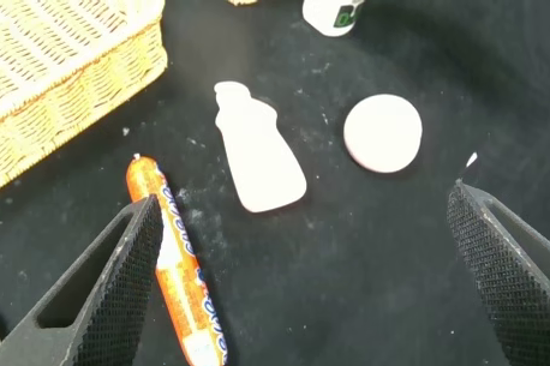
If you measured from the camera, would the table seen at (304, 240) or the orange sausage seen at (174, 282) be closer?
Looks like the orange sausage.
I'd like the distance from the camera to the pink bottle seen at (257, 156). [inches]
It's roughly 12.1 inches from the lens.
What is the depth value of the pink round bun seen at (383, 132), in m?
Its depth is about 0.331 meters.
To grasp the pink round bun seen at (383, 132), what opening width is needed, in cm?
roughly 6.6 centimeters
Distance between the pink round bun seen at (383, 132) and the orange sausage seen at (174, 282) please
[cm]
Best guess: 21.0 centimeters.
